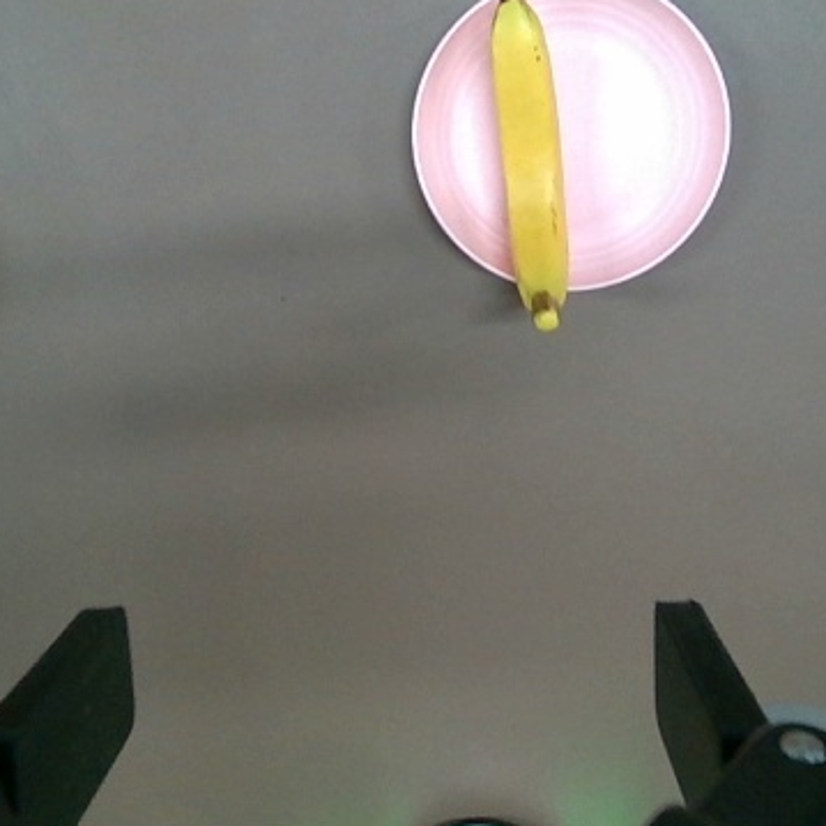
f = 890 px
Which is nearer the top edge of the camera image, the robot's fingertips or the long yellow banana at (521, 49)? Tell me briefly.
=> The long yellow banana at (521, 49) is nearer the top of the camera image than the robot's fingertips.
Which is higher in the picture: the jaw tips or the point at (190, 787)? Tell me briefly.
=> The jaw tips are higher in the picture.
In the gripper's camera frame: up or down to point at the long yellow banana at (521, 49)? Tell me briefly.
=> Up, in the image.
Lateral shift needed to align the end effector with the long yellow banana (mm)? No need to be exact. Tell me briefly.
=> About 54 millimeters right.
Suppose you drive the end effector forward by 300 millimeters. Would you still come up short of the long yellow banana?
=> yes
